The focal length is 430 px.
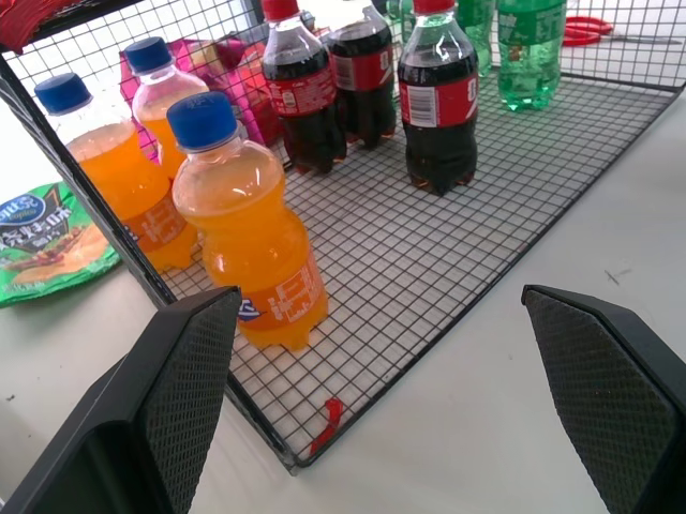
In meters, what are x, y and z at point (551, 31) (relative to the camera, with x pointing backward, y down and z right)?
(-0.382, -0.214, 0.194)

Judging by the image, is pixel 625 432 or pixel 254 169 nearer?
pixel 625 432

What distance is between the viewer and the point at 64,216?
43.3cm

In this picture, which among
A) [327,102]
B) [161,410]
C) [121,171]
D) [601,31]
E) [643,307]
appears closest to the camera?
[161,410]

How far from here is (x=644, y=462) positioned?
2.51 inches

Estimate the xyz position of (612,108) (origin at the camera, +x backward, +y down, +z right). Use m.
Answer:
(-0.415, -0.155, 0.272)

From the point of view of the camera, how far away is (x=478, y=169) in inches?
15.13

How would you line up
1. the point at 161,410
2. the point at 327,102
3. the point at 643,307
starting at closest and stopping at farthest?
the point at 161,410 < the point at 643,307 < the point at 327,102

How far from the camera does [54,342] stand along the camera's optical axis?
0.332 metres

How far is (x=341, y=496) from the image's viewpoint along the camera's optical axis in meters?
0.206

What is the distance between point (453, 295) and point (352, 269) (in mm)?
79

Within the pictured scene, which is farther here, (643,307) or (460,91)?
(460,91)

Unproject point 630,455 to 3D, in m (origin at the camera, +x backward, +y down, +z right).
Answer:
(-0.067, 0.031, 0.047)

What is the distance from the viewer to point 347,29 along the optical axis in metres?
0.369

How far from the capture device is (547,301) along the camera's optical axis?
0.307ft

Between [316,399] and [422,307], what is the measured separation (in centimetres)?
9.2

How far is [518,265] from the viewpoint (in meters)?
0.292

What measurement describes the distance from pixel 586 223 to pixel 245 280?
9.81 inches

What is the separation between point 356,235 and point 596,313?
27.6 centimetres

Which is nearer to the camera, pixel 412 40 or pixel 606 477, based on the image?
pixel 606 477

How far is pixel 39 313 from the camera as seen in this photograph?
1.183 feet

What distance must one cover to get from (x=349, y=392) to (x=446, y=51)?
24.1 centimetres

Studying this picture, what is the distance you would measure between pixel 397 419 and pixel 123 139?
255mm
